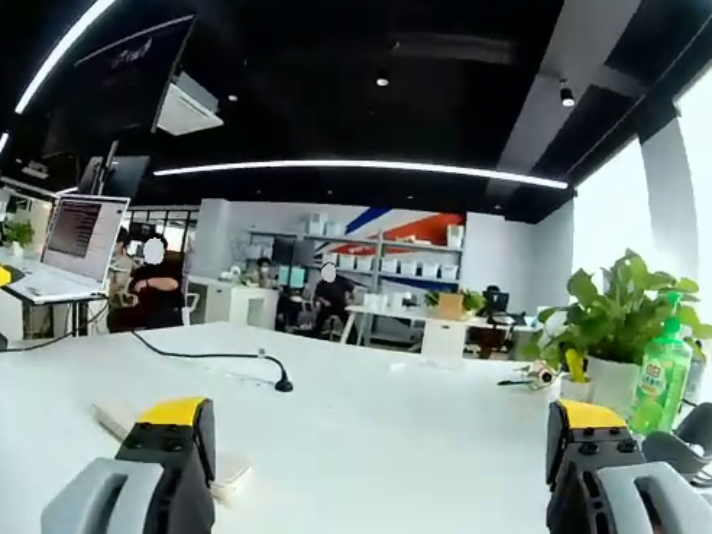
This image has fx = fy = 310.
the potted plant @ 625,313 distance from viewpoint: 0.4 m.
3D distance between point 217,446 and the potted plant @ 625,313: 0.7 m.
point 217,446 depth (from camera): 0.3 m.
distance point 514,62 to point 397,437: 2.8 m.
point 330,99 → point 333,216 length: 2.8 m.
